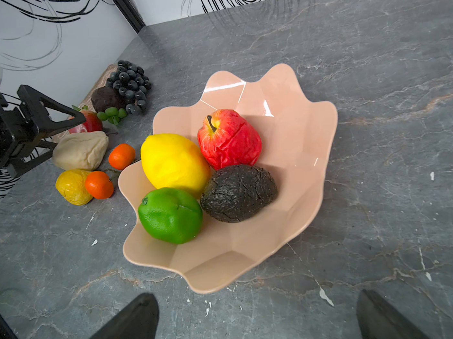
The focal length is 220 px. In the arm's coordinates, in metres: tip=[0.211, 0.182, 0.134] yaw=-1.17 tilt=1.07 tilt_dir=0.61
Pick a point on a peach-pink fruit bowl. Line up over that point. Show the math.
Peach-pink fruit bowl: pixel (222, 274)
Where the gripper would land: (303, 314)
Gap right in the image ≈ -0.052 m
Gap up in the image ≈ 0.025 m
Image right, in the arm's axes = (cos(yaw), sin(yaw)) = (cos(-1.17), sin(-1.17)) = (0.390, -0.921)
Image up, in the arm's axes = (-sin(yaw), cos(yaw)) = (0.921, 0.390)
Move = gap right × image right + gap up × image up = -0.052 × (0.390, -0.921) + 0.025 × (0.921, 0.390) = (0.003, 0.058) m
Goal = tip + move = (0.211, 0.182) + (0.003, 0.058) = (0.214, 0.240) m
Length of the move = √(0.003² + 0.058²) = 0.058 m
Lined up before the move (within 0.02 m)? 0.058 ≥ 0.02, so no
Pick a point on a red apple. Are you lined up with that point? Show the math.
Red apple: pixel (228, 137)
Where the gripper would land: (303, 314)
Gap right in the image ≈ -0.049 m
Gap up in the image ≈ 0.151 m
Image right, in the arm's axes = (cos(yaw), sin(yaw)) = (cos(-1.17), sin(-1.17)) = (0.390, -0.921)
Image up, in the arm's axes = (-sin(yaw), cos(yaw)) = (0.921, 0.390)
Move = gap right × image right + gap up × image up = -0.049 × (0.390, -0.921) + 0.151 × (0.921, 0.390) = (0.120, 0.104) m
Goal = tip + move = (0.211, 0.182) + (0.120, 0.104) = (0.331, 0.286) m
Length of the move = √(0.120² + 0.104²) = 0.159 m
Lined up (within 0.02 m)? 0.159 ≥ 0.02, so no
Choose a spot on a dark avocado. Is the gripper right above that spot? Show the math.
Dark avocado: pixel (238, 192)
Where the gripper would land: (303, 314)
Gap right in the image ≈ -0.041 m
Gap up in the image ≈ 0.093 m
Image right, in the arm's axes = (cos(yaw), sin(yaw)) = (cos(-1.17), sin(-1.17)) = (0.390, -0.921)
Image up, in the arm's axes = (-sin(yaw), cos(yaw)) = (0.921, 0.390)
Move = gap right × image right + gap up × image up = -0.041 × (0.390, -0.921) + 0.093 × (0.921, 0.390) = (0.070, 0.074) m
Goal = tip + move = (0.211, 0.182) + (0.070, 0.074) = (0.281, 0.256) m
Length of the move = √(0.070² + 0.074²) = 0.102 m
Lined up (within 0.02 m)? 0.102 ≥ 0.02, so no
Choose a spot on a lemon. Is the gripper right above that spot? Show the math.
Lemon: pixel (173, 164)
Where the gripper would land: (303, 314)
Gap right in the image ≈ -0.109 m
Gap up in the image ≈ 0.130 m
Image right, in the arm's axes = (cos(yaw), sin(yaw)) = (cos(-1.17), sin(-1.17)) = (0.390, -0.921)
Image up, in the arm's axes = (-sin(yaw), cos(yaw)) = (0.921, 0.390)
Move = gap right × image right + gap up × image up = -0.109 × (0.390, -0.921) + 0.130 × (0.921, 0.390) = (0.077, 0.151) m
Goal = tip + move = (0.211, 0.182) + (0.077, 0.151) = (0.288, 0.333) m
Length of the move = √(0.077² + 0.151²) = 0.169 m
Lined up (within 0.02 m)? 0.169 ≥ 0.02, so no
